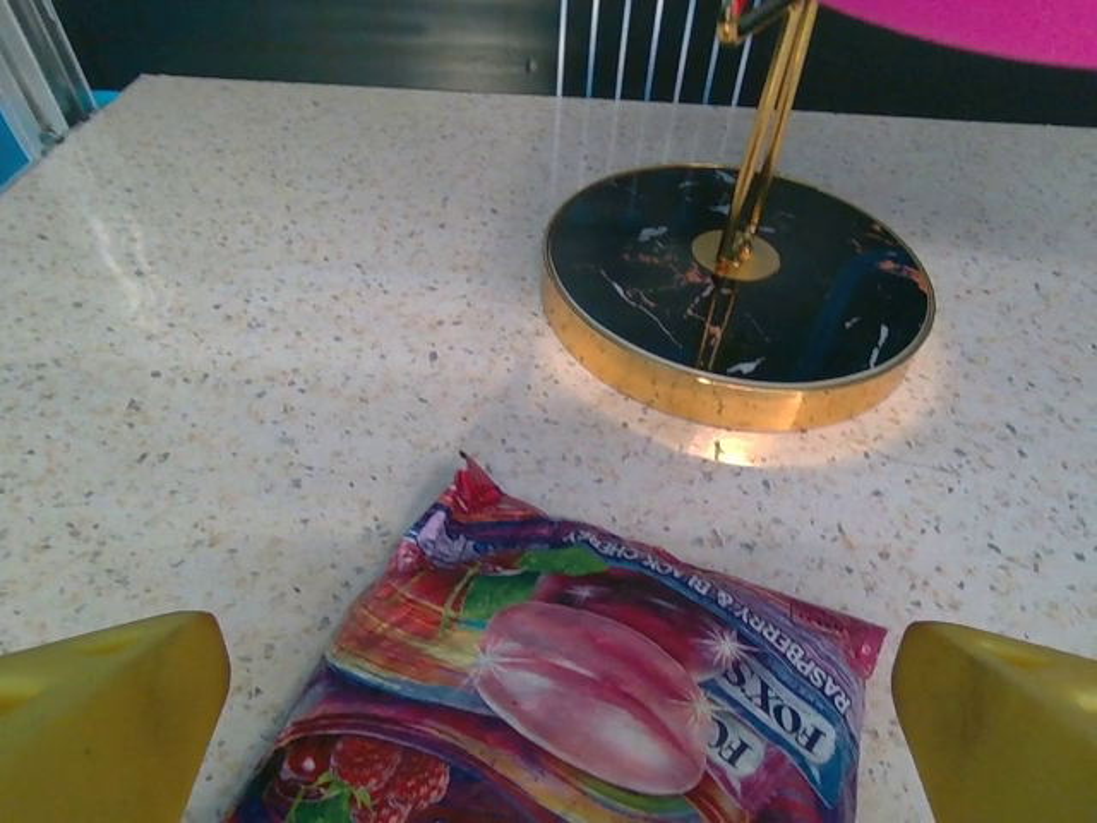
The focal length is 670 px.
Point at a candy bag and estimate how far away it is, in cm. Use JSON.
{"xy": [600, 686], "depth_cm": 13.8}
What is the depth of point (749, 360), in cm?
22.7
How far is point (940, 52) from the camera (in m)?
0.402
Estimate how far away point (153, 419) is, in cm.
22.6
